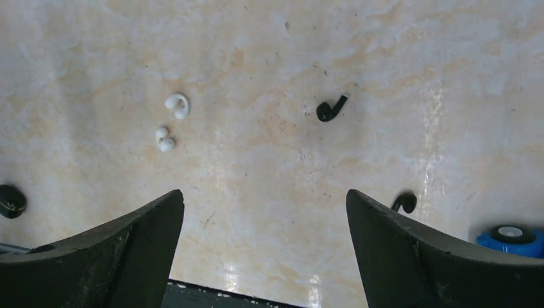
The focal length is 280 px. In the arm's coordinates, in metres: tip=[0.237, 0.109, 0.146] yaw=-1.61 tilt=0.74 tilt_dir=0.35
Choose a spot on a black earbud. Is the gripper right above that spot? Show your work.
Black earbud: pixel (407, 199)
Going straight down, the gripper lands at: (311, 152)
Offset right in the image ≈ 0.090 m
Offset up in the image ≈ -0.037 m
Image right, in the arm's axes = (cos(yaw), sin(yaw)) = (cos(-1.61), sin(-1.61)) = (-0.039, -0.999)
Image up, in the arm's axes = (-sin(yaw), cos(yaw)) = (0.999, -0.039)
Move = offset right · image right + offset up · image up = 0.090 · (-0.039, -0.999) + (-0.037) · (0.999, -0.039) = (-0.040, -0.088) m
New position = tip + move = (0.237, 0.109) + (-0.040, -0.088) = (0.197, 0.021) m
Distance to move = √((-0.040)² + (-0.088)²) = 0.097 m
Lined up (within 0.02 m)? 0.097 ≥ 0.02, so no
